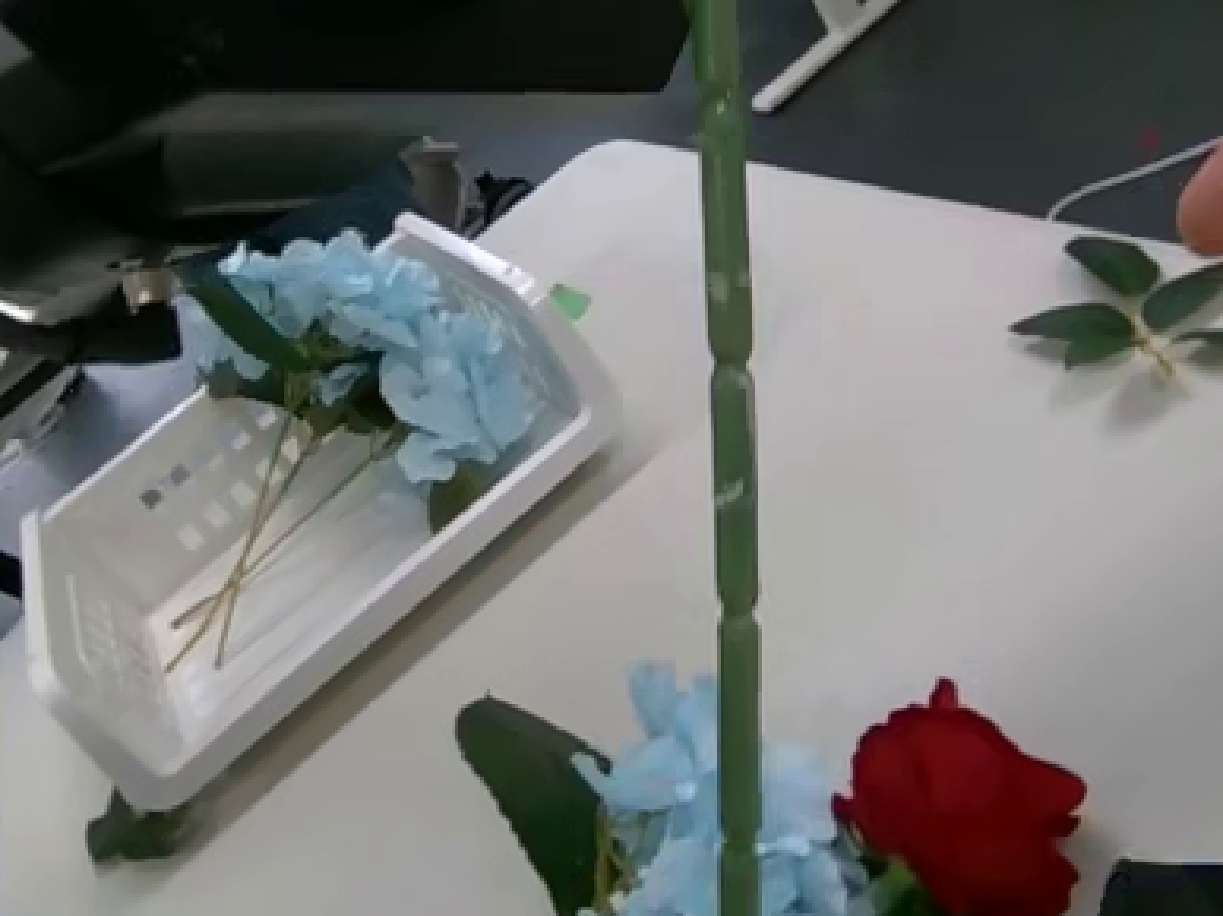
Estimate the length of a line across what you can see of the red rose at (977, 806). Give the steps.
Actual size: about 5.4 cm
Edges: (921, 881), (1020, 750)
Size in pixels = sqrt((1020 - 921)^2 + (881 - 750)^2) = 164 px
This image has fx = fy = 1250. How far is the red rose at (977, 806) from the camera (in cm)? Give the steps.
Distance from the camera = focal length * actual size / size in pixels = 1250 * 5.4 / 164 = 41.2 cm
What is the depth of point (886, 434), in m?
0.649
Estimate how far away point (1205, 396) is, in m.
0.552
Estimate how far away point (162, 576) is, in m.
0.921
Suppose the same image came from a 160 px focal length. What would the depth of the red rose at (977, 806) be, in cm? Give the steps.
Distance from the camera = focal length * actual size / size in pixels = 160 * 5.4 / 164 = 5.3 cm
